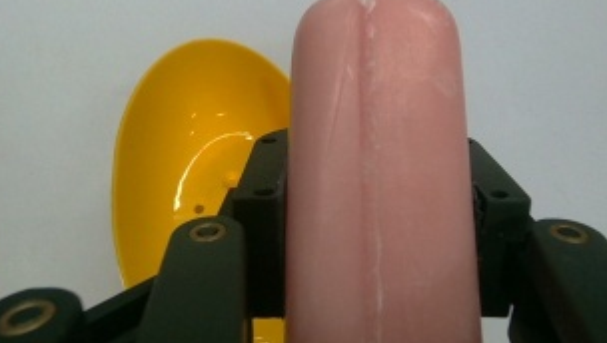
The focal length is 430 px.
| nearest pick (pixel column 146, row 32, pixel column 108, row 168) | pixel column 108, row 168 |
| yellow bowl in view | Yes. |
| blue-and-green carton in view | No. |
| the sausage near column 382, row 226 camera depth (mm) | 71 |
